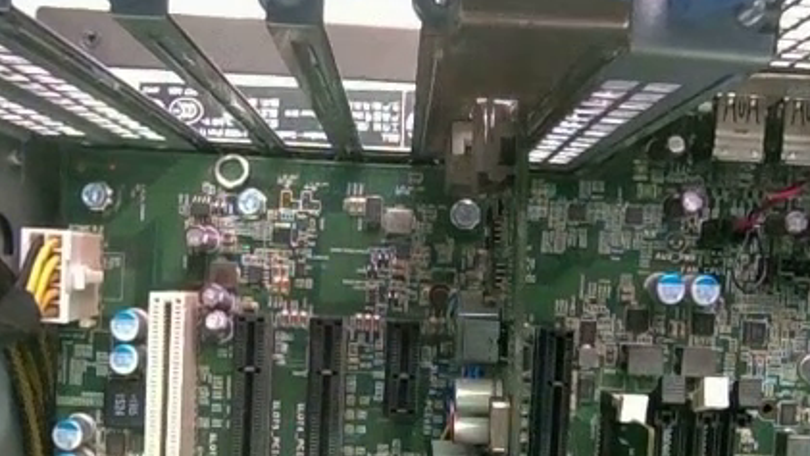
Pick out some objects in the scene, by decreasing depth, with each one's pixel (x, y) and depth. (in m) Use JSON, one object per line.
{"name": "black expansion slot", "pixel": [401, 337], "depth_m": 0.206}
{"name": "blue capacitor", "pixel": [705, 289], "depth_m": 0.204}
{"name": "blue capacitor", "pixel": [77, 430], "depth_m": 0.202}
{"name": "blue capacitor", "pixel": [127, 326], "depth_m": 0.201}
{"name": "white power connector", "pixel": [77, 287], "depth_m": 0.189}

